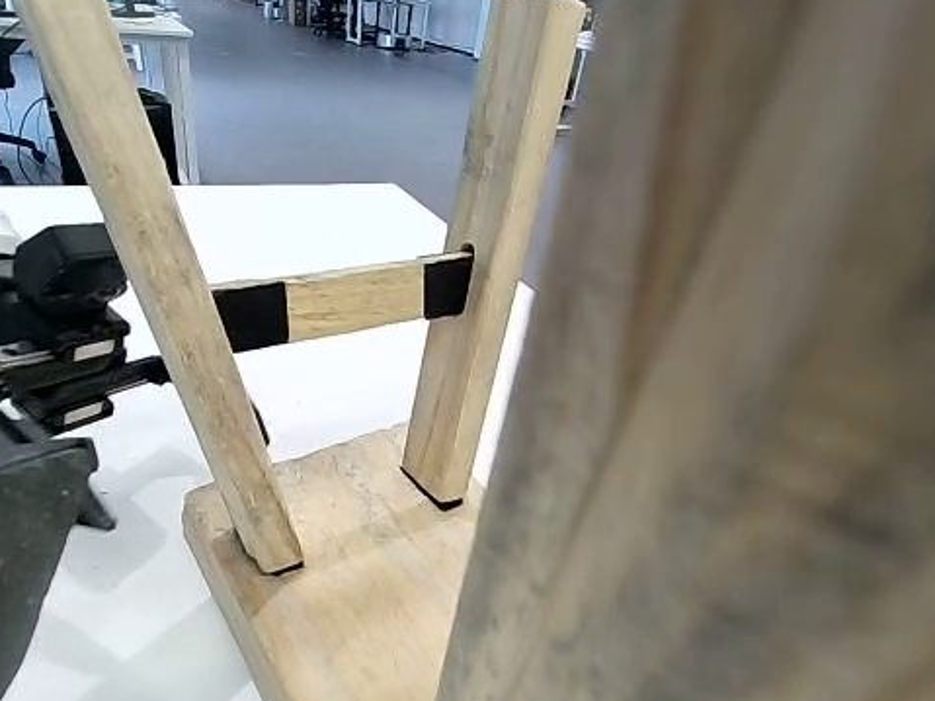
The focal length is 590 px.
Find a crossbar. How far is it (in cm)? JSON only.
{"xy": [348, 299], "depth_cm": 23.0}
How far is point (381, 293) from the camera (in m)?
0.24
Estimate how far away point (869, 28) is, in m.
0.04
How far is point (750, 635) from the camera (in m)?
0.07
